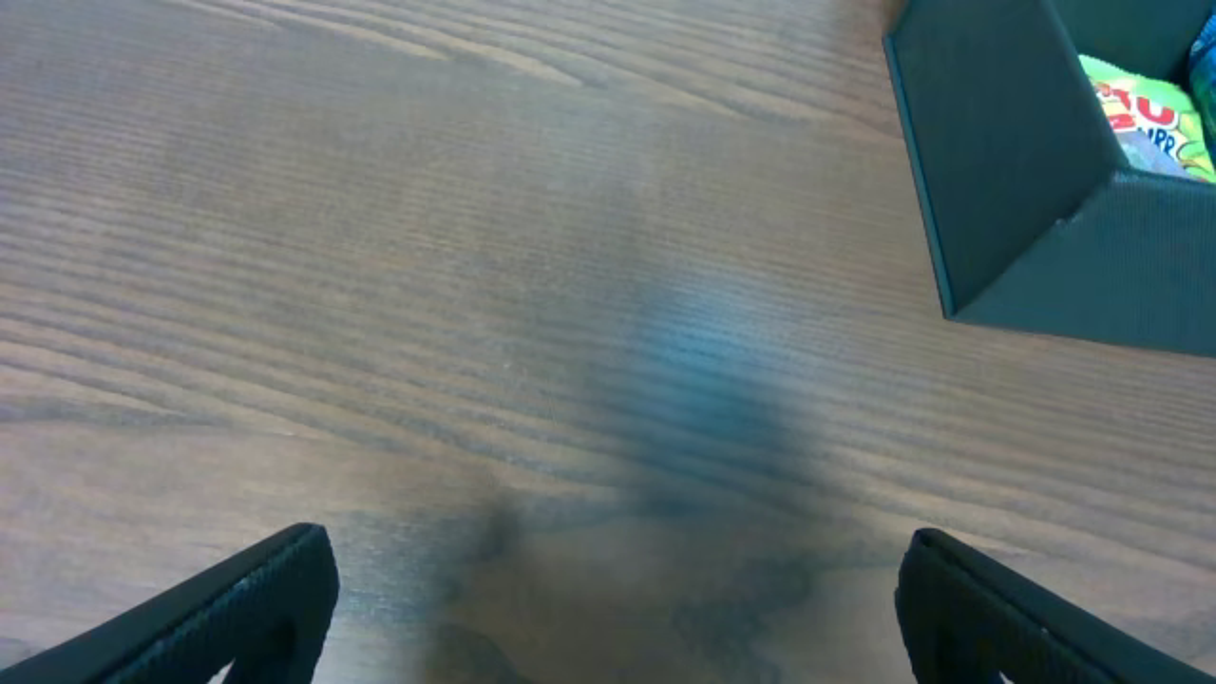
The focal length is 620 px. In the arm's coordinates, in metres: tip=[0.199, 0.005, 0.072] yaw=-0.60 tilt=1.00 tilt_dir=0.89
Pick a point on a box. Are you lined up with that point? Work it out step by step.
Box: pixel (1070, 236)
Where the gripper would land if lowered straight down: (567, 625)
Error right in the picture ≈ 0.153 m
Error up in the picture ≈ 0.112 m
Picture right, in the arm's axes = (cos(yaw), sin(yaw)) = (cos(-0.60), sin(-0.60)) = (0.825, -0.565)
Picture up, in the arm's axes = (-sin(yaw), cos(yaw)) = (0.565, 0.825)
Move = error right · picture right + error up · picture up = 0.153 · (0.825, -0.565) + 0.112 · (0.565, 0.825) = (0.190, 0.006) m
Target = tip + move = (0.199, 0.005) + (0.190, 0.006) = (0.389, 0.011) m
Distance to move = √(0.190² + 0.006²) = 0.190 m
Lined up (within 0.02 m)? 0.190 ≥ 0.02, so no
